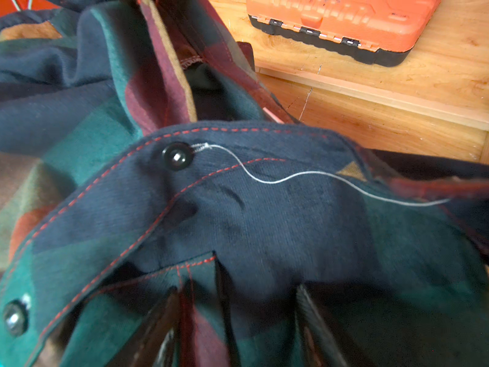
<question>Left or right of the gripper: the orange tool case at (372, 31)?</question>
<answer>right</answer>
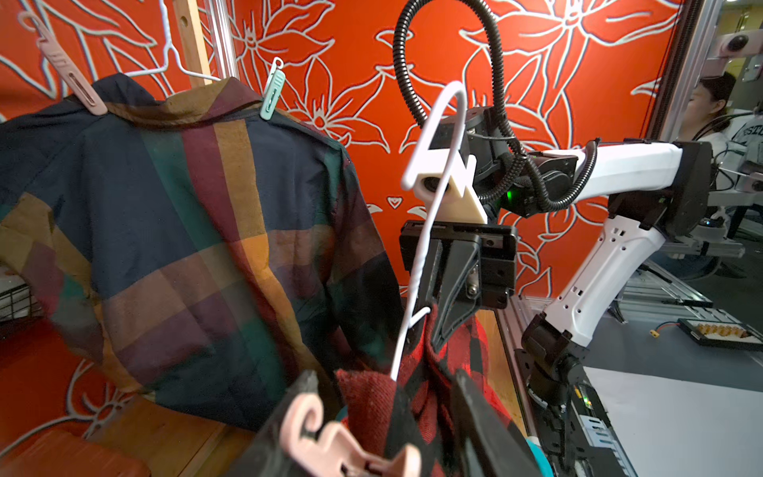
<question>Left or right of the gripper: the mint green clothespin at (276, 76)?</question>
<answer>left</answer>
